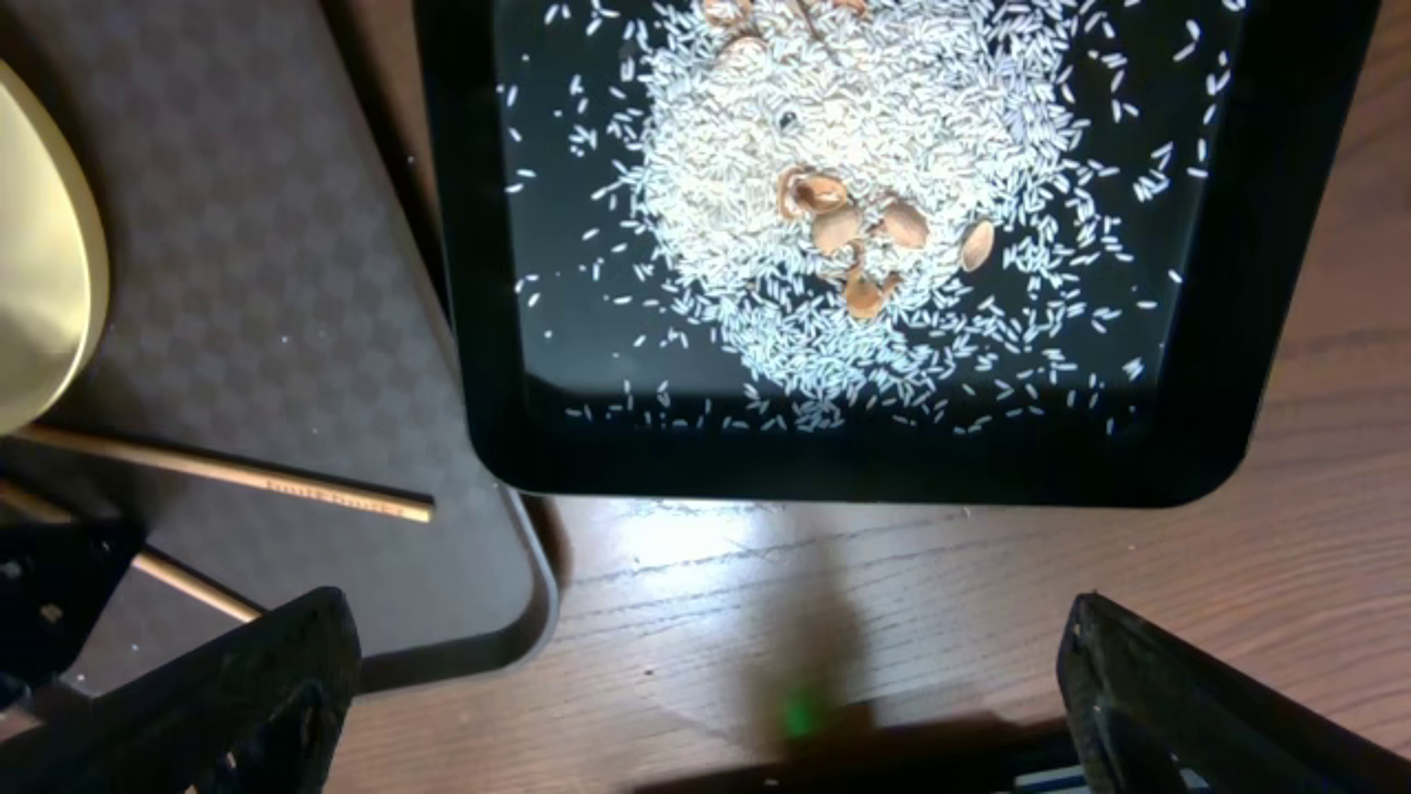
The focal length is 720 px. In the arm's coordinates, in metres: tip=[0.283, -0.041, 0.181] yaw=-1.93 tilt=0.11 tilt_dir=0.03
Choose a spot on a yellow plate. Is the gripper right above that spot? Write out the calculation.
Yellow plate: at (51, 228)
Where the gripper would land: (723, 325)
Error right in the image: about -0.263 m
Error up in the image: about 0.035 m
Image right, in the arm's axes = (cos(yaw), sin(yaw)) = (cos(-1.93), sin(-1.93)) = (-0.352, -0.936)
Image up, in the arm's axes = (-sin(yaw), cos(yaw)) = (0.936, -0.352)
Move = error right * image right + error up * image up = -0.263 * (-0.352, -0.936) + 0.035 * (0.936, -0.352) = (0.125, 0.234) m
Goal = tip + move = (0.283, -0.041) + (0.125, 0.234) = (0.408, 0.193) m
Length of the move = sqrt(0.125^2 + 0.234^2) = 0.265 m
Lined up (within 0.02 m)? 0.265 >= 0.02, so no
